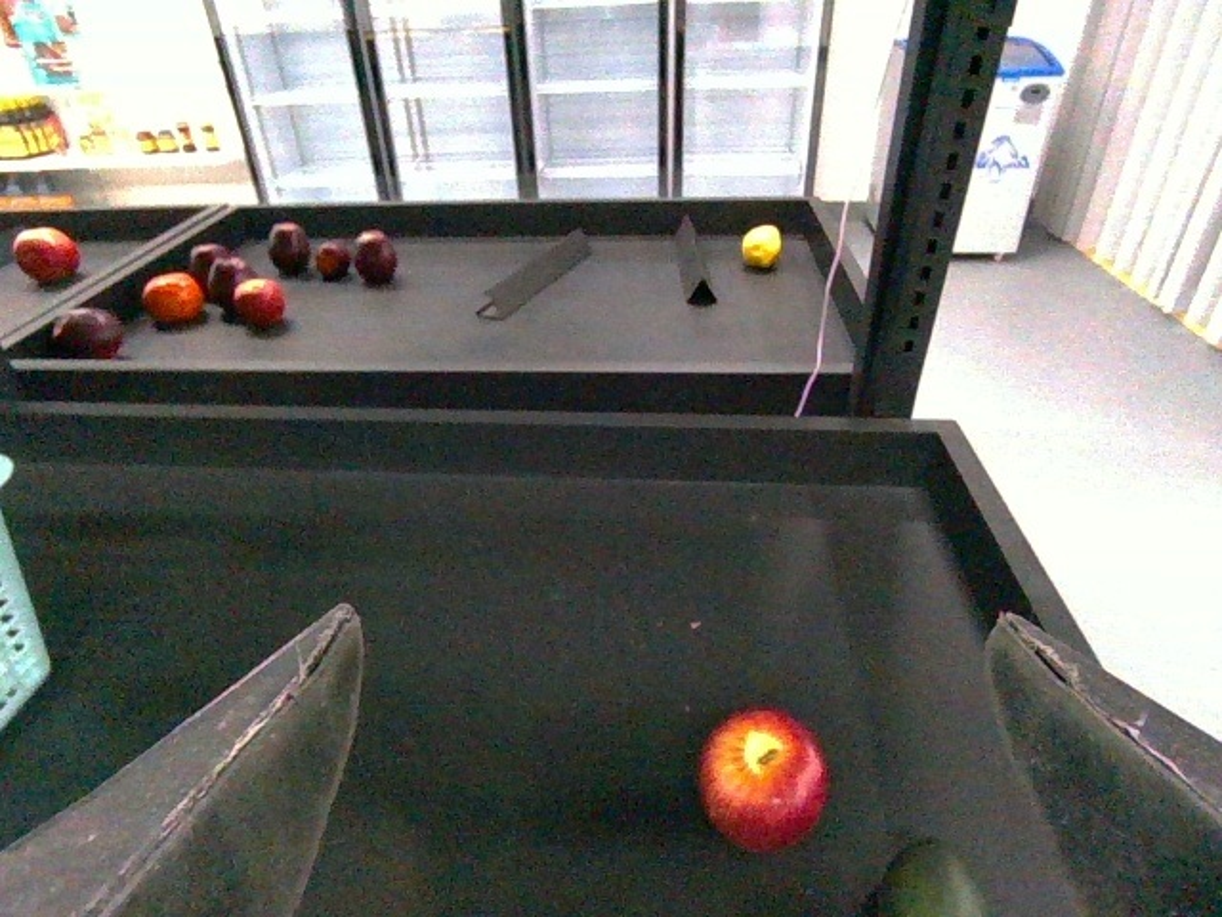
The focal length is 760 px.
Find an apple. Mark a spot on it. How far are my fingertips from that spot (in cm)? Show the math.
Where the fingertips would meet: pixel (671, 638), depth ≈ 10.0 cm
Apple: pixel (762, 778), depth ≈ 45.8 cm
Forward = object depth − fingertip depth = 45.8 − 10.0 = 35.8 cm
Right of the fingertips ≈ 8.4 cm
Down from the fingertips ≈ 16.6 cm
Total distance = √(forward² + right² + down²) = √(35.8² + 8.4² + 16.6²) = 40.3 cm
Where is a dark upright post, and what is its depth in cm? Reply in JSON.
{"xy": [936, 211], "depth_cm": 66.9}
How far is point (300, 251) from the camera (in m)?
1.364
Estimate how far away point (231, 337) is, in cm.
115.2
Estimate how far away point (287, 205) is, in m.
1.503
